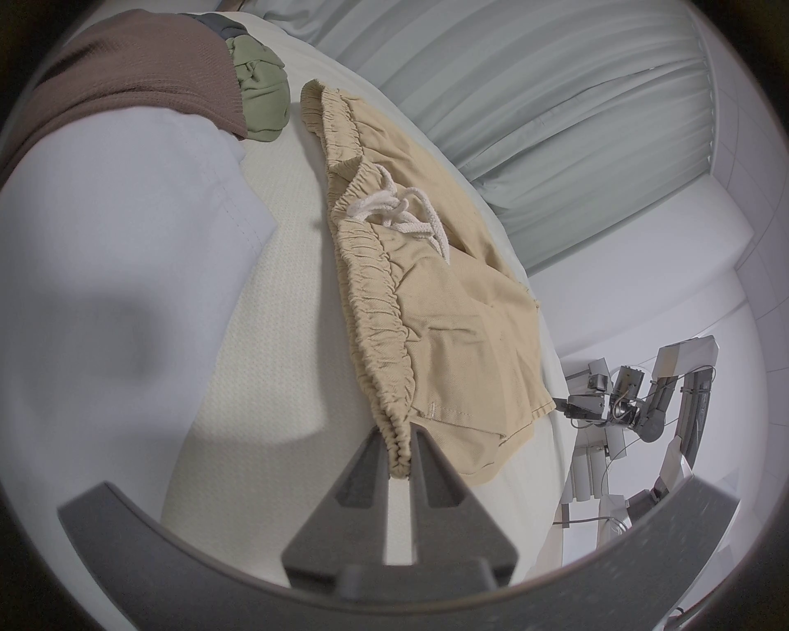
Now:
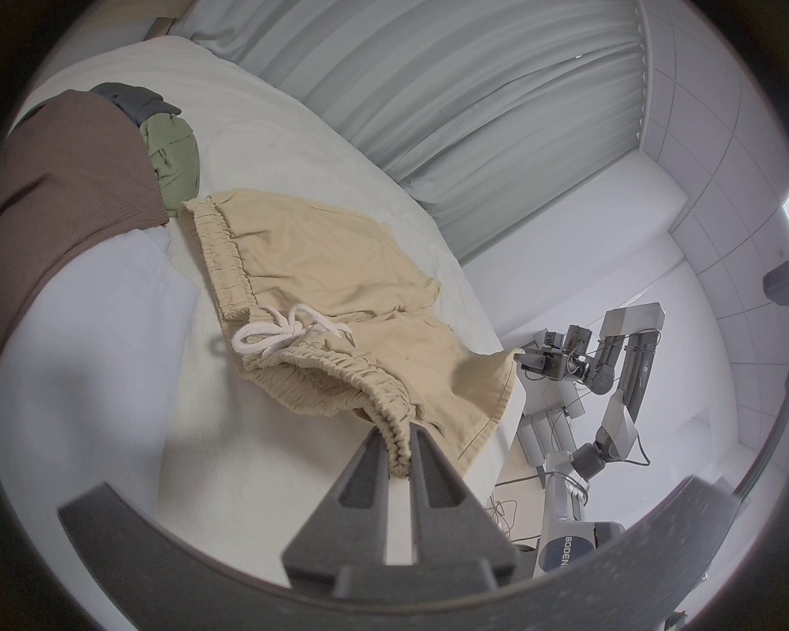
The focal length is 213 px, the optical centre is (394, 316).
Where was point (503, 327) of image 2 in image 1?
[561, 349]
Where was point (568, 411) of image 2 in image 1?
[612, 456]
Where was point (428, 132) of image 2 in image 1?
[506, 132]
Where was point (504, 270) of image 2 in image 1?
[568, 288]
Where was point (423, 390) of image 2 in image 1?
[521, 411]
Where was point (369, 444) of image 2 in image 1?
on the gripper
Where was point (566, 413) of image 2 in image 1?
[608, 454]
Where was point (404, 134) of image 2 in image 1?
[481, 132]
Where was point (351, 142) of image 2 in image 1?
[427, 134]
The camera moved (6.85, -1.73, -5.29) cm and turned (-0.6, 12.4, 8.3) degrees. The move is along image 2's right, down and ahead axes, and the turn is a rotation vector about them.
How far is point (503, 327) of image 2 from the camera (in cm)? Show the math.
Match in image 1: (561, 349)
Lens distortion: too large to triangulate
Estimated depth ≈ 214.7 cm
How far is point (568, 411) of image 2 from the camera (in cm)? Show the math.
Match in image 1: (612, 456)
Lens distortion: too large to triangulate
Estimated depth ≈ 174.5 cm
